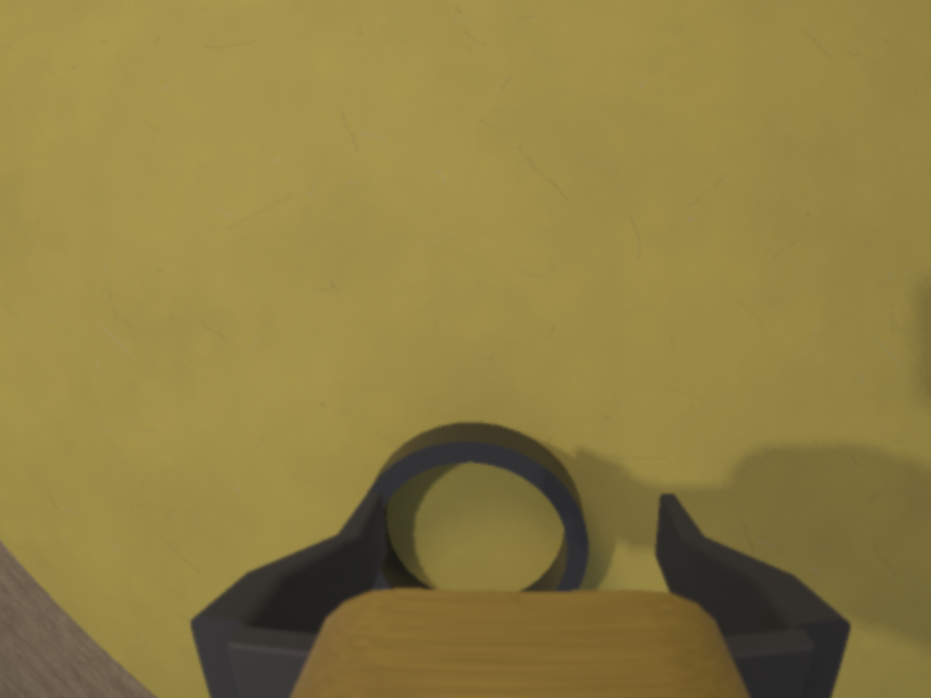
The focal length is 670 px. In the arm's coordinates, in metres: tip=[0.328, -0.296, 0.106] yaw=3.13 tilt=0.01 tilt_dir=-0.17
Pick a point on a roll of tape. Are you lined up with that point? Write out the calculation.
Roll of tape: at (496, 452)
Spot straight below the gripper: (523, 410)
Error right in the picture ≈ -0.009 m
Error up in the picture ≈ -0.009 m
Picture right, in the arm's axes = (cos(yaw), sin(yaw)) = (cos(3.13), sin(3.13)) = (-1.000, 0.012)
Picture up, in the arm's axes = (-sin(yaw), cos(yaw)) = (-0.012, -1.000)
Move = error right × picture right + error up × picture up = -0.009 × (-1.000, 0.012) + (-0.009) × (-0.012, -1.000) = (0.009, 0.009) m
Goal = tip + move = (0.328, -0.296) + (0.009, 0.009) = (0.337, -0.287) m
Distance to move = √(0.009² + 0.009²) = 0.013 m
Lined up (within 0.02 m)? 0.013 < 0.02, so yes
